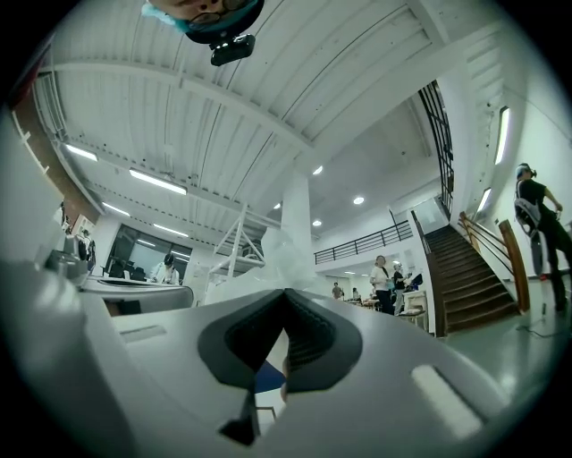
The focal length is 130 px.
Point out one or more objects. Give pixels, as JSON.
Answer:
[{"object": "thin crinkled plastic bag", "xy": [282, 249]}]

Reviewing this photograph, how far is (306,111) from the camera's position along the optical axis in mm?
1331

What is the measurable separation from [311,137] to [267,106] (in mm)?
689

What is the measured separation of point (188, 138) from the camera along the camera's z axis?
62.50 inches

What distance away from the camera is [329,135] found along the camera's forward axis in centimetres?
145.0

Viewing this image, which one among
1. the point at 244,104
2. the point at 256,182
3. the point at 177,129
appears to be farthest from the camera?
the point at 256,182

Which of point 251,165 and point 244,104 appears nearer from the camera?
point 244,104

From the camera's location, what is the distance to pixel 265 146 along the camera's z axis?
1.795m

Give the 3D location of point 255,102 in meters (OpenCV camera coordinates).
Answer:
(-0.369, -1.432, 1.245)

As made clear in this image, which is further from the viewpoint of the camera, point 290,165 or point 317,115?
point 290,165

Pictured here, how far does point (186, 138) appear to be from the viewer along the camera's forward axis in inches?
62.38

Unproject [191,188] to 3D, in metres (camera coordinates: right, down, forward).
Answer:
(-2.010, -0.769, 2.475)

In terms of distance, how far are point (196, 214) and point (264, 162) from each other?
2798 mm

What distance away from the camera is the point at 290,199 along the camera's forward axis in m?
1.654

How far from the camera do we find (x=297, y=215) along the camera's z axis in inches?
59.58

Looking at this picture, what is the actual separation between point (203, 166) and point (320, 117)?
205.1cm

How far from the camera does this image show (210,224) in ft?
13.249

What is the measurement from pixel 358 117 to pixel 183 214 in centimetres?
469.3
